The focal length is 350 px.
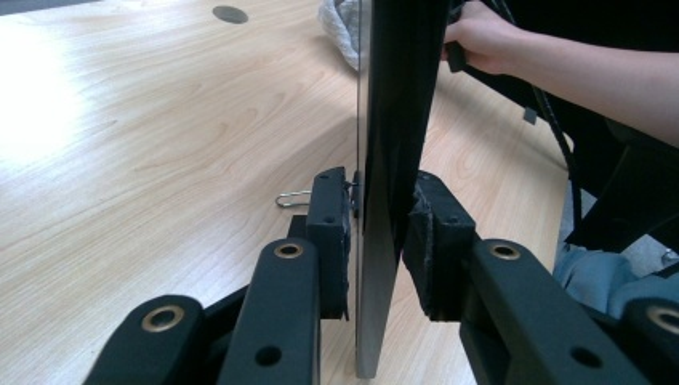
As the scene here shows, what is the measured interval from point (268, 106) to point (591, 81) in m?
0.365

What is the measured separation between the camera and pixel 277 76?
0.426 metres

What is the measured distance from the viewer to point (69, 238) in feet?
0.760

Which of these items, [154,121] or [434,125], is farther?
[434,125]

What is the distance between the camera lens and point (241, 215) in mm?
284

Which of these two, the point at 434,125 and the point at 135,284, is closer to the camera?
the point at 135,284

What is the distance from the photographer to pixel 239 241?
0.880 ft

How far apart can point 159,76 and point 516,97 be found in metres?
0.584

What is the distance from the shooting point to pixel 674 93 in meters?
0.351

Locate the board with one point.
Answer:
(393, 121)

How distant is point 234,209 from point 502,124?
42.5cm

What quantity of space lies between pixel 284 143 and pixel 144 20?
0.250m

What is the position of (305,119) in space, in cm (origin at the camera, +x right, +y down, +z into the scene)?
(-3.6, -8.0, 38.7)

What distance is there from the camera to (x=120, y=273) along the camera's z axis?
227 mm

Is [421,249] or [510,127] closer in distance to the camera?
[421,249]

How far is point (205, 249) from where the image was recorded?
10.07 inches

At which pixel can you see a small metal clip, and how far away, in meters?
(289,198), 0.310 meters

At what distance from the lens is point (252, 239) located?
0.272 metres

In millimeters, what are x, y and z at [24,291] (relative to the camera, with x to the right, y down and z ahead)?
(-186, 59, 205)
